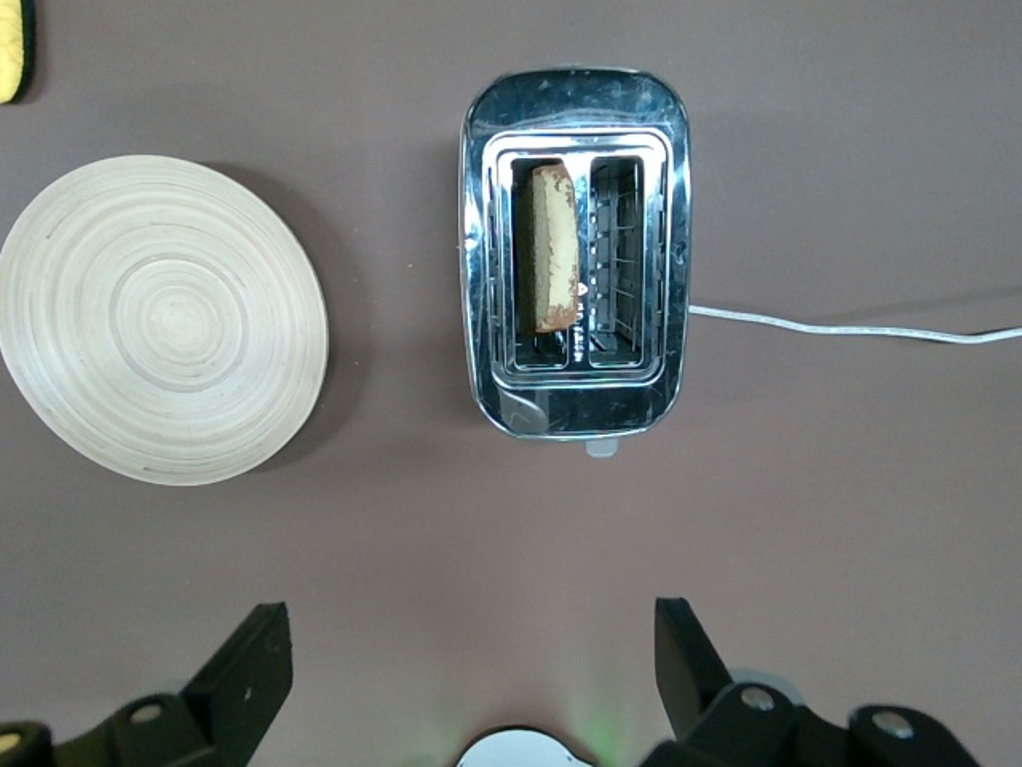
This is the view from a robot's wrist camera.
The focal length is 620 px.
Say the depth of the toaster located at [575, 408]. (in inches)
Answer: 17.2 in.
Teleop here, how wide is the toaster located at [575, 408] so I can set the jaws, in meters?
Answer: 0.155 m.
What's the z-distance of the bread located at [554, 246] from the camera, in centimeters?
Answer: 37.2 cm.
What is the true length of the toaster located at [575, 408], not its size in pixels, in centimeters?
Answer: 24.4 cm.
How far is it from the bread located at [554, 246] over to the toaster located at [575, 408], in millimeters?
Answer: 121 mm.
